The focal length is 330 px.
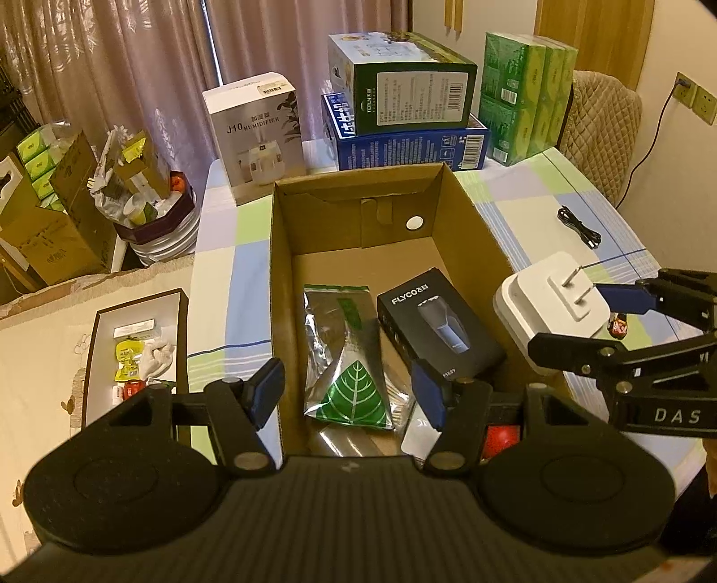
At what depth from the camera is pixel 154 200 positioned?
90.3cm

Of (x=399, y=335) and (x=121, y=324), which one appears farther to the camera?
(x=121, y=324)

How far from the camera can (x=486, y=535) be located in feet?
0.127

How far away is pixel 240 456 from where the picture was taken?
0.061 m

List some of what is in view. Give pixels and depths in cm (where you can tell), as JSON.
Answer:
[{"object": "coiled black cable", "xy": [580, 227]}, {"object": "green carton", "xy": [408, 92], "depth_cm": 45.0}, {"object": "white humidifier carton", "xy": [255, 129], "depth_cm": 45.5}, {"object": "checked tablecloth", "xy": [529, 197], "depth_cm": 54.3}, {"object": "black FLYCO shaver carton", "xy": [438, 320], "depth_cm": 32.0}, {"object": "blue carton", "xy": [410, 148], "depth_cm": 53.2}]

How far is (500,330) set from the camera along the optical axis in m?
0.308

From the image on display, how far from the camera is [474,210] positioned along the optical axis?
1.082 feet

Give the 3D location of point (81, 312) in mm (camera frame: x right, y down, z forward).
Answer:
(-796, 85, 754)

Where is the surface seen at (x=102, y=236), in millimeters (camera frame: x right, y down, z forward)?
(-838, -161, 897)

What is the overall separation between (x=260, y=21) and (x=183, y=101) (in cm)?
49.0

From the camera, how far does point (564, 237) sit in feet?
1.574

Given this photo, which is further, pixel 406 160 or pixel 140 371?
pixel 140 371

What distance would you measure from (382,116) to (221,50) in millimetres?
1074

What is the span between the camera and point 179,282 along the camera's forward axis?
30.82 inches

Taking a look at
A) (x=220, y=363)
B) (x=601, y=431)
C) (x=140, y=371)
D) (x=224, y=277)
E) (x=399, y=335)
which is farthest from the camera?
(x=140, y=371)

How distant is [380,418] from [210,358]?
0.714 feet

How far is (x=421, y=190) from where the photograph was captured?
1.325 ft

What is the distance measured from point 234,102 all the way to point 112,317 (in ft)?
1.860
